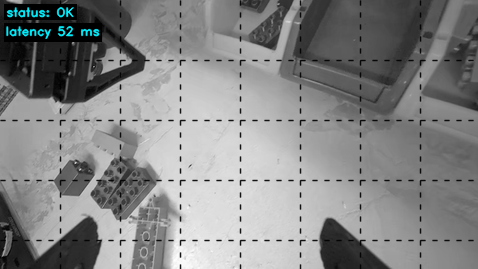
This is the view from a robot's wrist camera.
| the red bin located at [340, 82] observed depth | 256 mm |
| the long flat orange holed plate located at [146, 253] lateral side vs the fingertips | left |
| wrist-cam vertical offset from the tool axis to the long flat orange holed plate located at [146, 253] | down 190 mm |
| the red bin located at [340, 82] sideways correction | right 147 mm |
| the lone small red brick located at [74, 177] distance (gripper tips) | 329 mm |
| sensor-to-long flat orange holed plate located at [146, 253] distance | 283 mm |
